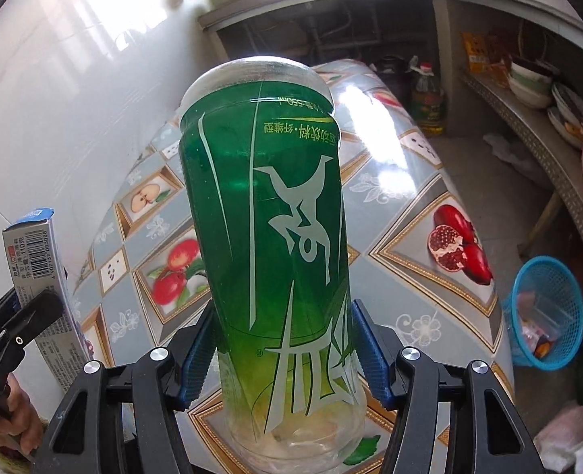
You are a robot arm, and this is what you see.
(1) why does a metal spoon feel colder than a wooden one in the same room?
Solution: Metal conducts heat away from your hand faster than wood does.
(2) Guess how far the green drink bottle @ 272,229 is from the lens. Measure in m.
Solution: 0.076 m.
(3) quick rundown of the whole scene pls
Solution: A wrist-style view shows black gripper fingers on either side of a green bottle with white artwork, over a table covered in a fruit-patterned tile-print cloth. A hand and a carton-like item with a barcode are at the left edge. On the right there are shelves with stacked bowls and a blue basket on the grey floor.
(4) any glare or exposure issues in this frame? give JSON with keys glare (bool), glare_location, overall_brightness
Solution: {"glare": true, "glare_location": "shiny tablecloth, right of the bottle's upper half", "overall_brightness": "moderate"}
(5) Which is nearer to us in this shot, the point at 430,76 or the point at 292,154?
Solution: The point at 292,154.
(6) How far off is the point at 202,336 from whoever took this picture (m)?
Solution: 0.084 m.
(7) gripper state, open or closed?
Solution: open, fingers apart around the bottle
